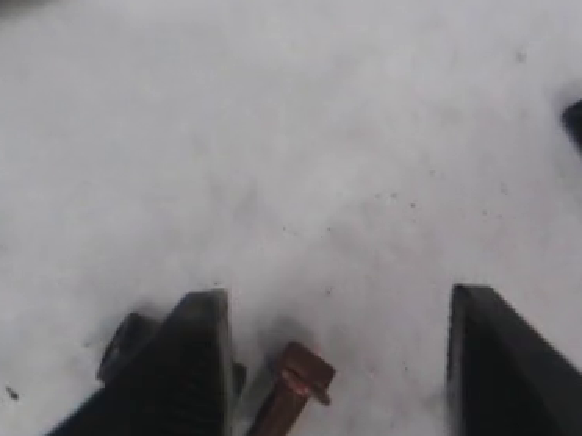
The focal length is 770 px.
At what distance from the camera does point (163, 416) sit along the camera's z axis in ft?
0.278

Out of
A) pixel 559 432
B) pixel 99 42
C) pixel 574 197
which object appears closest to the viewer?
pixel 559 432

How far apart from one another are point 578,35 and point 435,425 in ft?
0.483

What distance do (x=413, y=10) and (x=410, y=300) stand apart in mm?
97

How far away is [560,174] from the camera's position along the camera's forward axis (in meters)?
0.266

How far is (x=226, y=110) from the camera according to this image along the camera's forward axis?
230 mm

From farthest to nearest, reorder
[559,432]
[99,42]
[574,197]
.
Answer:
[574,197] > [99,42] > [559,432]

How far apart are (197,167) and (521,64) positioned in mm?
122

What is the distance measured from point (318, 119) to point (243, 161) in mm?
28

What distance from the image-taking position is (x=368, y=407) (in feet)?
0.773

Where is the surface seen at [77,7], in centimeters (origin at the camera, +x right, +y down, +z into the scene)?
(-6.1, -6.0, 21.9)

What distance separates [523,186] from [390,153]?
0.166ft

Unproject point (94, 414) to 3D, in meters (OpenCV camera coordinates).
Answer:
(-0.020, 0.020, 0.086)

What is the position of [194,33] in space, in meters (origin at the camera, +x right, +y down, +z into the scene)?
(-0.029, -0.055, 0.229)

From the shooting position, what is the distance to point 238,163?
0.753ft

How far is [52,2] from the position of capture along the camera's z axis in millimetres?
217

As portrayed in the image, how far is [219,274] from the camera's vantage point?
22.5cm

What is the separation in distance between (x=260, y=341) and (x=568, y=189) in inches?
4.77

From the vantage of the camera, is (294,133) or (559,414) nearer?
(559,414)

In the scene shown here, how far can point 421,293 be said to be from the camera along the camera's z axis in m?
0.245

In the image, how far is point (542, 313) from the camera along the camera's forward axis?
258 mm

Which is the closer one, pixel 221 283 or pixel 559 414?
pixel 559 414
